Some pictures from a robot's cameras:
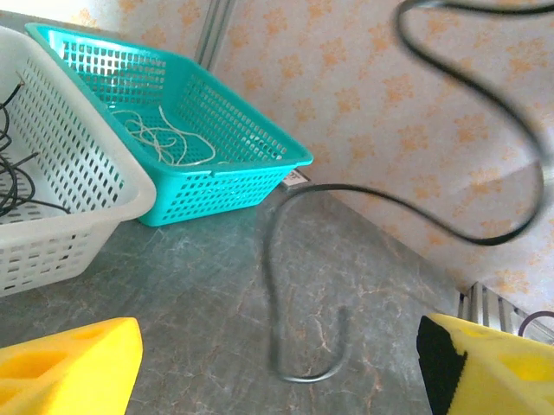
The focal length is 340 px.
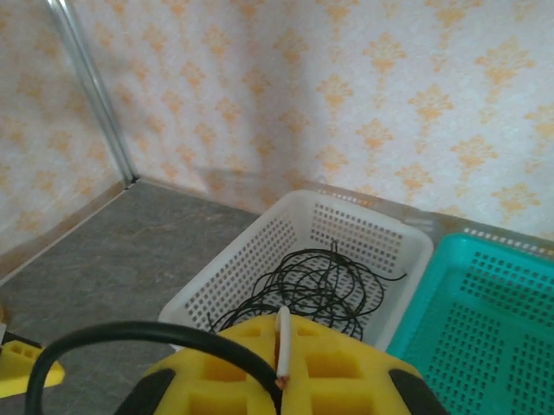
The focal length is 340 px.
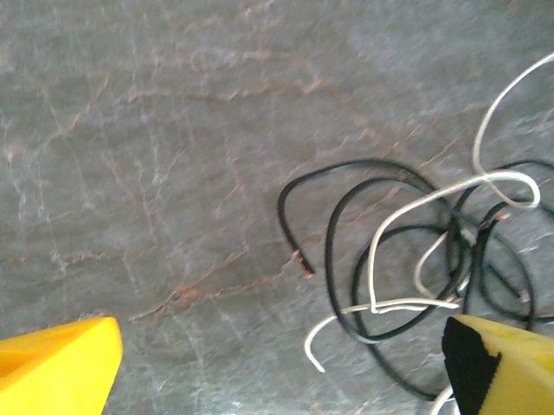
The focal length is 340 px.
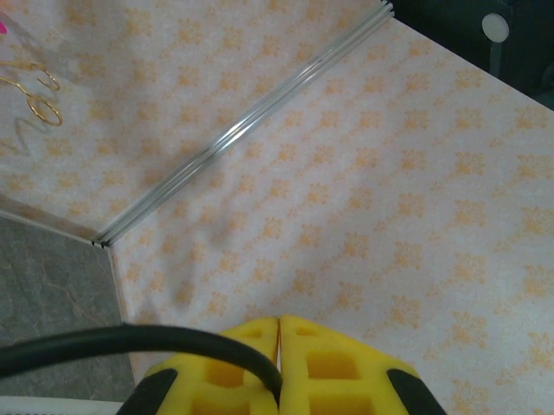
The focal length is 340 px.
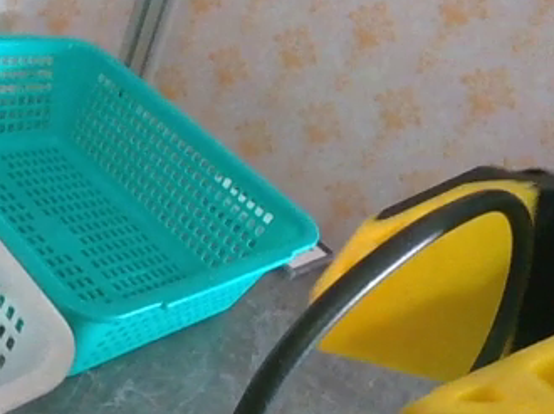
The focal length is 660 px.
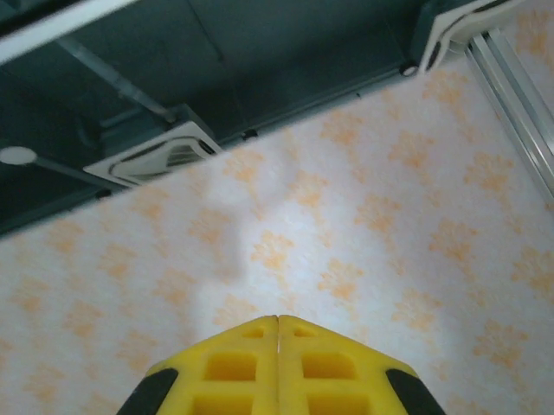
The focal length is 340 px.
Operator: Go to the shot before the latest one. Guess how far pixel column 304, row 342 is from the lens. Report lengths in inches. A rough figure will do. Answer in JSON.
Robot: {"value_in": 3}
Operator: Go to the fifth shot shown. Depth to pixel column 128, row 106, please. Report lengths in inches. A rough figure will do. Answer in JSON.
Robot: {"value_in": 26}
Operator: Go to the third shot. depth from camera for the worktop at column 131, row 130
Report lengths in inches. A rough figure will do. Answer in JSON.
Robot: {"value_in": 7}
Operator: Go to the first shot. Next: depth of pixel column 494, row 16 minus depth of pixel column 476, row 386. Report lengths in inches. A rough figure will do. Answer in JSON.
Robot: {"value_in": 18}
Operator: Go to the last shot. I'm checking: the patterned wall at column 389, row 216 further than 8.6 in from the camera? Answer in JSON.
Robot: {"value": true}
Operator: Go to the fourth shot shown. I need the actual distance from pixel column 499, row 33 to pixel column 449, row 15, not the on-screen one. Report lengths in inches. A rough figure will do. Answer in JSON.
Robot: {"value_in": 18}
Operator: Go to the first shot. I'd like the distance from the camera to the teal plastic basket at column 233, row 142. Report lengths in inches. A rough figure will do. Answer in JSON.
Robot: {"value_in": 22}
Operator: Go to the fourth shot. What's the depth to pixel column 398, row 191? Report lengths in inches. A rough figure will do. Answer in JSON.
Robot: {"value_in": 25}
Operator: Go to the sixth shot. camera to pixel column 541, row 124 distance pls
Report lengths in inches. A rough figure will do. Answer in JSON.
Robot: {"value_in": 15}
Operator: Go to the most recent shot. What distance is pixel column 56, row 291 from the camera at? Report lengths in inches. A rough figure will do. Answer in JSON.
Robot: {"value_in": 19}
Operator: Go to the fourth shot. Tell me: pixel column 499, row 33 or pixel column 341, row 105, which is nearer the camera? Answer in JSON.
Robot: {"value": "pixel column 341, row 105"}
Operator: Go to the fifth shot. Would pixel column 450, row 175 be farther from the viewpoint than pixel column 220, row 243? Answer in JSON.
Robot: {"value": true}
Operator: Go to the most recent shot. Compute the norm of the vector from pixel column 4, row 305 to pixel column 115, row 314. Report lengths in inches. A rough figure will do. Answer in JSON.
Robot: {"value_in": 7}
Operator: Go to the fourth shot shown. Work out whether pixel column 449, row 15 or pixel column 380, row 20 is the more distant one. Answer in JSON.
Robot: {"value": "pixel column 449, row 15"}
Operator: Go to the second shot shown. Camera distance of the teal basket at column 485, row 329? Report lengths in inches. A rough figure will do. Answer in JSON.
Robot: {"value_in": 20}
